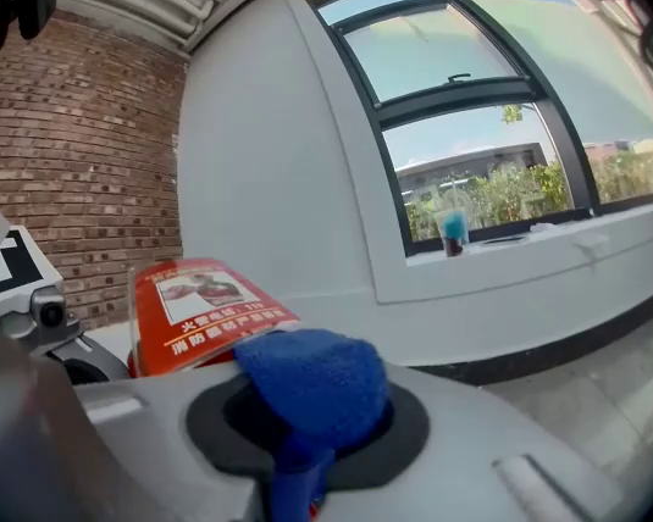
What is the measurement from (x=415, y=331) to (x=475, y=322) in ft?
0.530

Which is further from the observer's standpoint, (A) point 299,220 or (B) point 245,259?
(B) point 245,259

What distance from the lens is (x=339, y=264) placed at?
553mm

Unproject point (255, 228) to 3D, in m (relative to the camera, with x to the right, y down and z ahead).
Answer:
(-0.273, -0.125, 0.674)

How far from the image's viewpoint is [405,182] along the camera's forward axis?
77.0 cm

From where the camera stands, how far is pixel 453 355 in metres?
0.426

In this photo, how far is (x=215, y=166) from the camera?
2.481 feet

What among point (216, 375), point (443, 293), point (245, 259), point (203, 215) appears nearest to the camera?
point (216, 375)

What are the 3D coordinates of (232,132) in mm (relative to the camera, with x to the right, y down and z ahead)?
(-436, -611, 696)

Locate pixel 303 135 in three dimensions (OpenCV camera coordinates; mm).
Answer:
(-76, -438, 565)

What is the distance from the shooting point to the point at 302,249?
1.974 feet

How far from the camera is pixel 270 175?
0.629m

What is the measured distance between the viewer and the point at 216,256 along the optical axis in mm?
787

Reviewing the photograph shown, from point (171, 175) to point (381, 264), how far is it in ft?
4.354

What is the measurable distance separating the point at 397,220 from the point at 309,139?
402 millimetres

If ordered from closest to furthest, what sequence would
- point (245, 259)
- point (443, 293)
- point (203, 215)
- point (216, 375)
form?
point (216, 375)
point (443, 293)
point (245, 259)
point (203, 215)

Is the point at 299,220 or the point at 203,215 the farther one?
the point at 203,215

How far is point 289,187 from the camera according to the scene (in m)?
0.600

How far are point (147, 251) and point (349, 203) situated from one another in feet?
3.456

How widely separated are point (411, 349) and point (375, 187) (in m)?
0.463

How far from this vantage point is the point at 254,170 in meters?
0.657

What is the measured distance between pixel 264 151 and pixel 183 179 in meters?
0.687
